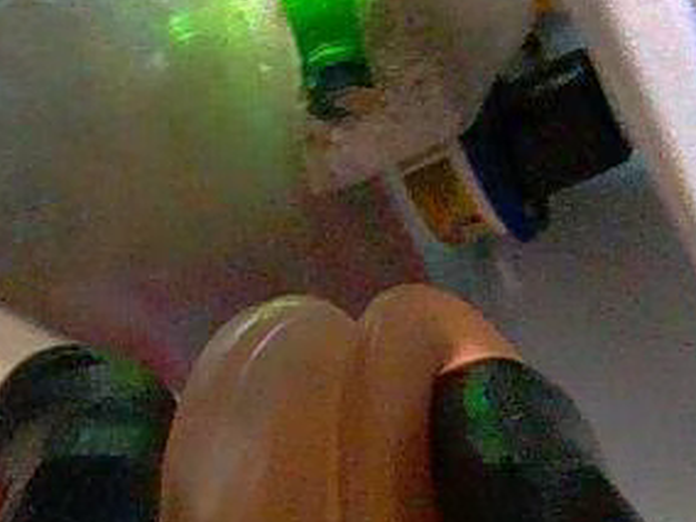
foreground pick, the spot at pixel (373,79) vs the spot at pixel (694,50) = spot at pixel (694,50)
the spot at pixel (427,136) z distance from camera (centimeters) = 47.5
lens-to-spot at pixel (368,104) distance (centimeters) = 44.2
